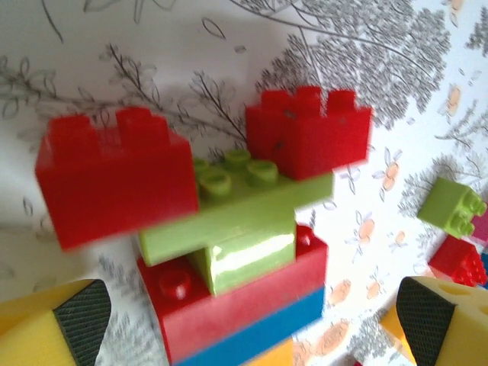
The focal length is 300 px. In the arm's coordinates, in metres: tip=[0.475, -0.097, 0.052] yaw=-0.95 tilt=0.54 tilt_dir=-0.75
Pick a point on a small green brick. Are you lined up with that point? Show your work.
Small green brick: at (227, 264)
Going straight down, the gripper lands at: (249, 289)
Offset right in the picture ≈ -0.007 m
Offset up in the picture ≈ 0.012 m
Picture right, in the arm's axes = (cos(yaw), sin(yaw)) = (cos(-0.95), sin(-0.95)) = (0.582, -0.813)
Picture up, in the arm's axes = (-sin(yaw), cos(yaw)) = (0.813, 0.582)
Move = offset right × picture right + offset up × picture up = -0.007 × (0.582, -0.813) + 0.012 × (0.813, 0.582) = (0.006, 0.013) m
Target = tip + move = (0.475, -0.097) + (0.006, 0.013) = (0.481, -0.084) m
Distance to move = √(0.006² + 0.013²) = 0.014 m
Lined up (within 0.02 m)? 0.014 < 0.02, so yes
